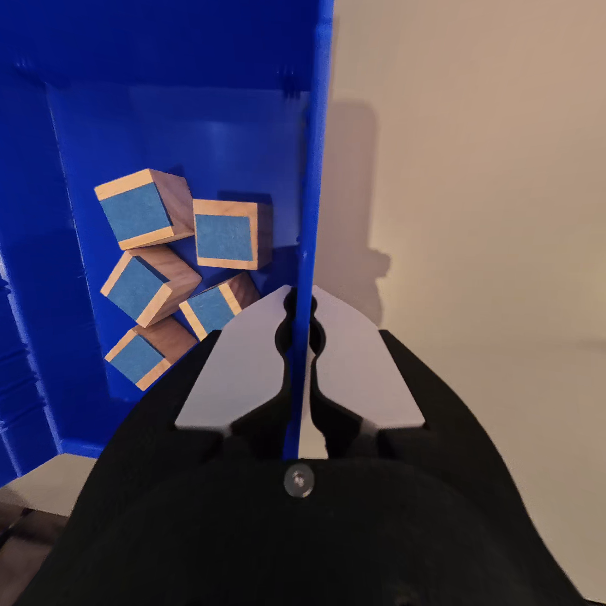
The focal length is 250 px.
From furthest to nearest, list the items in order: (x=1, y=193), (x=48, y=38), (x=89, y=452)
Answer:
1. (x=89, y=452)
2. (x=1, y=193)
3. (x=48, y=38)

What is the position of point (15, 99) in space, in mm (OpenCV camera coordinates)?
(-177, -125, 157)

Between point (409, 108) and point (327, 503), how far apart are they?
0.646ft

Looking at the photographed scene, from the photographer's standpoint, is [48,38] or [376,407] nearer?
[376,407]

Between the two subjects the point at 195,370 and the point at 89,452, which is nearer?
the point at 195,370

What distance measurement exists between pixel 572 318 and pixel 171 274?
0.925ft

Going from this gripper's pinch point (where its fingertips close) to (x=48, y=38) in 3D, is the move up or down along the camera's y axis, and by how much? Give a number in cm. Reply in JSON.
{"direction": "up", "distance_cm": 13.1}

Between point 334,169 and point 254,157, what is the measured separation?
0.053 metres

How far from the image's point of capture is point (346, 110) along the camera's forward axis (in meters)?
0.158

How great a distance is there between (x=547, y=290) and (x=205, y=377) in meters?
0.224

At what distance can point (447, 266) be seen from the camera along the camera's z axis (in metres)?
0.179

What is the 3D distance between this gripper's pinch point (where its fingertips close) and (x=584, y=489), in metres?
0.311

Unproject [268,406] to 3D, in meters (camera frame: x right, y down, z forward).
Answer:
(-0.009, 0.028, 0.069)

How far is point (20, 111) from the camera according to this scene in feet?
0.524

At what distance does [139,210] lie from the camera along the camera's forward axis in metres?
0.152

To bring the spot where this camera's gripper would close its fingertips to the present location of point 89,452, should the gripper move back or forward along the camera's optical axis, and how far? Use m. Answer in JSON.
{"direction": "forward", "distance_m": 0.067}

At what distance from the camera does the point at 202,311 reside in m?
0.167

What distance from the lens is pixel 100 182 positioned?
18.6 cm

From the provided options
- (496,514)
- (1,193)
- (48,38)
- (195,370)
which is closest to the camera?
(496,514)

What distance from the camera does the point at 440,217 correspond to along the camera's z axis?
17.0 cm

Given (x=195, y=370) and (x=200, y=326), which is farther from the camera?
(x=200, y=326)

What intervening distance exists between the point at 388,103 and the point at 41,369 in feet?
1.003

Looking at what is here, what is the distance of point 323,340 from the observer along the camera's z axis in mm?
92

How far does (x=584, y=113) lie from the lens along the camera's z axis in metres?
0.144

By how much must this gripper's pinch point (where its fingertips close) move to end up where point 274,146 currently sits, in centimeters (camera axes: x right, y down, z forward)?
(-1.7, -9.5, 1.9)

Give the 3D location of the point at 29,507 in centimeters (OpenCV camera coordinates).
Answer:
(-36.6, 27.5, 34.1)

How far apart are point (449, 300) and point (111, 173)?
261 mm
